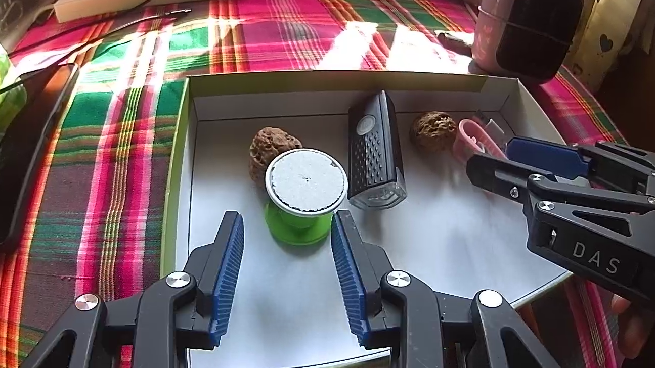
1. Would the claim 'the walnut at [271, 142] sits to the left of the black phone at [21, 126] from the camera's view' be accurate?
no
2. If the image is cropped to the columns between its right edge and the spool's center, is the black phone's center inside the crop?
no
